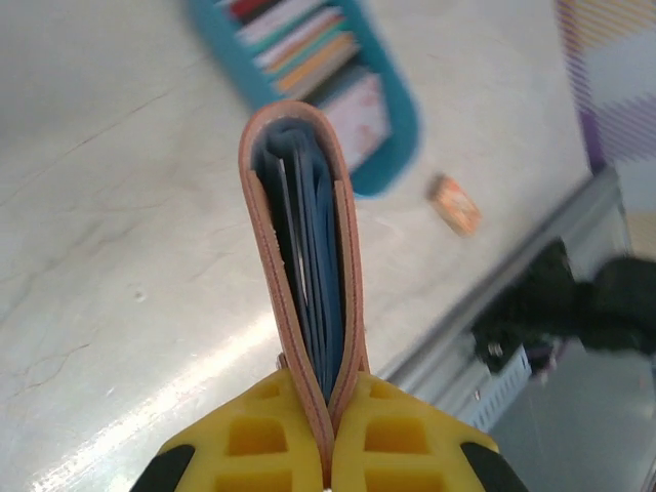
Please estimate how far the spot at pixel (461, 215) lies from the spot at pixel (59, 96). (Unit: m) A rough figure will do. About 0.33 meters
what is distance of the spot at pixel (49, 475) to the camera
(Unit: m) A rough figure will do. About 0.21 meters
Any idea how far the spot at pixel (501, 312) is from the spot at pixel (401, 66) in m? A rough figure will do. About 0.28 meters
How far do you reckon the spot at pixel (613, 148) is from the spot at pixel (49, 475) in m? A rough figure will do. About 0.77 meters
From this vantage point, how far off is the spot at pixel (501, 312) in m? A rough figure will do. About 0.44 meters
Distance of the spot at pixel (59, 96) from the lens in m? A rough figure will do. About 0.21 meters
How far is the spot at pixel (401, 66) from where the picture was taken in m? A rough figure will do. About 0.36 meters
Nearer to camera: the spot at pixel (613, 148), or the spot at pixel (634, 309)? The spot at pixel (634, 309)
